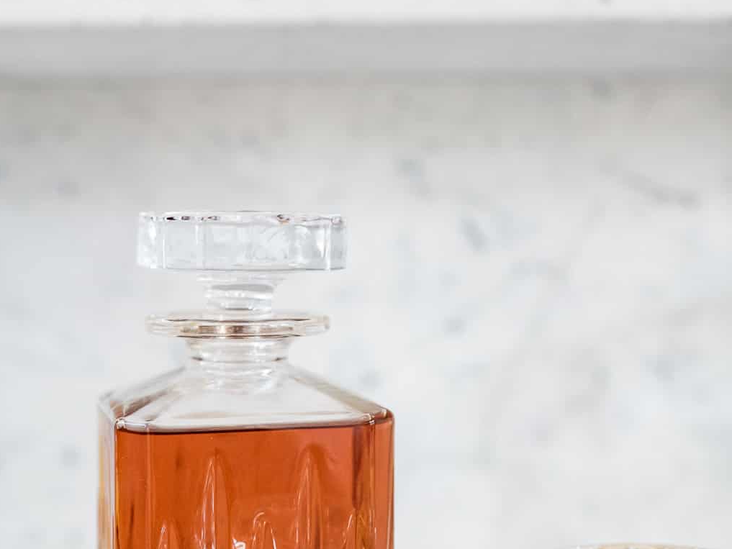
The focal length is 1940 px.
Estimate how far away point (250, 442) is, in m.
0.612
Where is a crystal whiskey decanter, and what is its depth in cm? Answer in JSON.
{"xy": [221, 538], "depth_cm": 61.4}
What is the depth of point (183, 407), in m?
0.616
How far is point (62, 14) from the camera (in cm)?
83.2
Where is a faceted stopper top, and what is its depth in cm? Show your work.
Pixel: (242, 242)
Edge pixels: (138, 242), (345, 242)
Apparent size = 345 - 138 = 207 px
Physical size ≈ 6.4 cm
Depth = focal length · physical size / apparent size = 1940 · 6.4 / 207 = 60.0 cm
